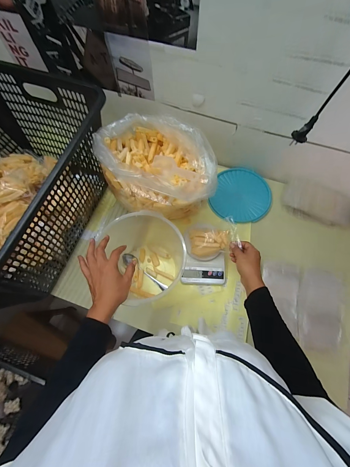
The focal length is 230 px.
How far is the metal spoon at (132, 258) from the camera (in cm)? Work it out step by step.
Edge pixels: (123, 254), (163, 291)
True size across the line of sight ~ 16.2 cm
Apparent size = sqrt((163 - 123)**2 + (291 - 254)**2) = 54 px
Distance from the camera = focal length * true size / apparent size = 230 * 16.2 / 54 = 69.0 cm
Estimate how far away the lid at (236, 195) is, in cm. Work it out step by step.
Edge pixels: (209, 199), (272, 199)
True size across the line of sight ~ 21.6 cm
Apparent size = 272 - 209 = 63 px
Distance from the camera = focal length * true size / apparent size = 230 * 21.6 / 63 = 78.9 cm
